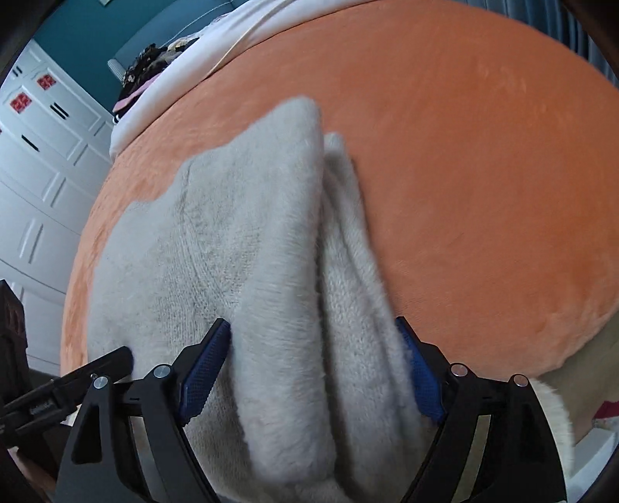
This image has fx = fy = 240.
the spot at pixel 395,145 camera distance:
0.195 metres.
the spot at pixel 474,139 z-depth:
0.166 metres.
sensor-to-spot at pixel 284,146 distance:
0.143 metres.
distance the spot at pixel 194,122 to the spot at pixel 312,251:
0.539 metres.
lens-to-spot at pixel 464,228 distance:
0.144 metres.
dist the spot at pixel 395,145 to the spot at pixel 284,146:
0.113 metres.
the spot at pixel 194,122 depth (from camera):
0.450 metres.
